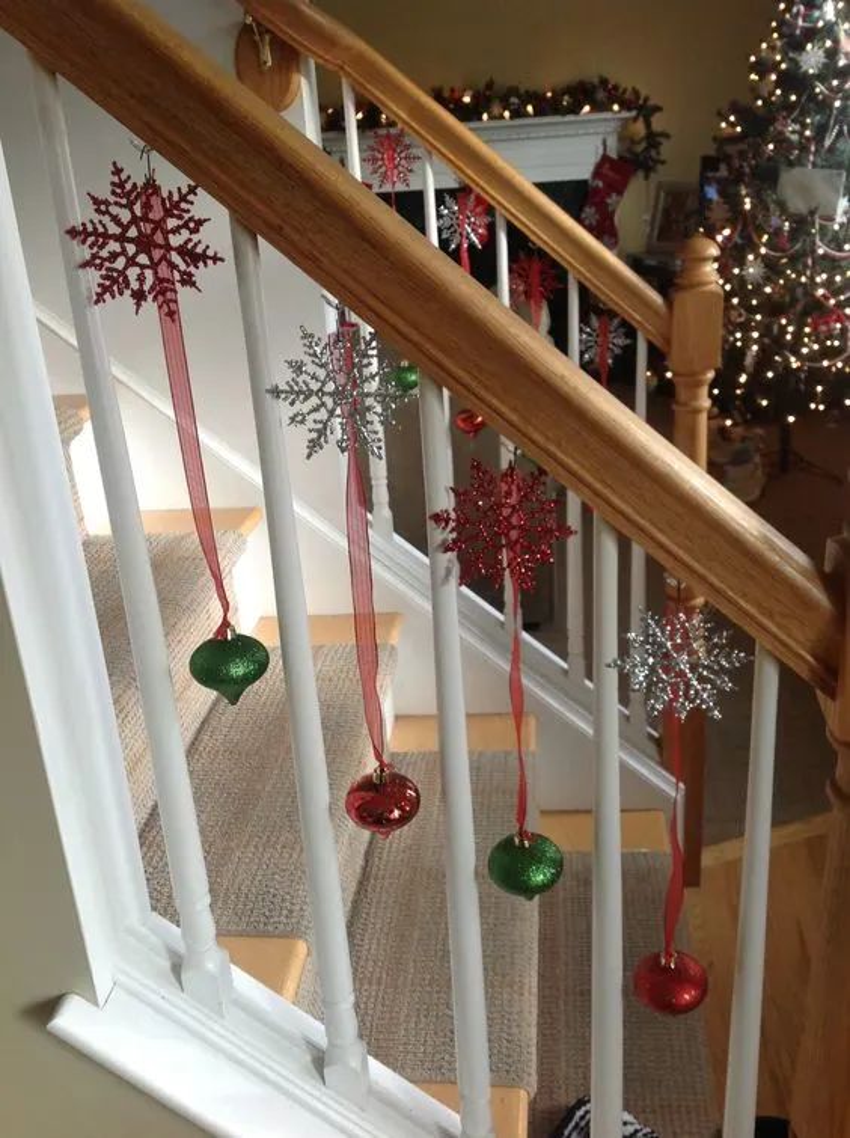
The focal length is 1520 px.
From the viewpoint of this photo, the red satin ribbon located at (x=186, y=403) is 111.3 cm away.
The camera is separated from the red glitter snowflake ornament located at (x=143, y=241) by 104.1 cm.
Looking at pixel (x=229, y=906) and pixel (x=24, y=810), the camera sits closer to pixel (x=24, y=810).
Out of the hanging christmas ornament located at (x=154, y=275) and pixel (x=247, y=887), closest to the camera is the hanging christmas ornament located at (x=154, y=275).
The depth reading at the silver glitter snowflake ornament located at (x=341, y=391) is 107.1 cm.
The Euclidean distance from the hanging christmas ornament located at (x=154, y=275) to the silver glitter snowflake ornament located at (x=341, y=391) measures 15.2 cm.
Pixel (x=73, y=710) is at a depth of 116.1 cm.
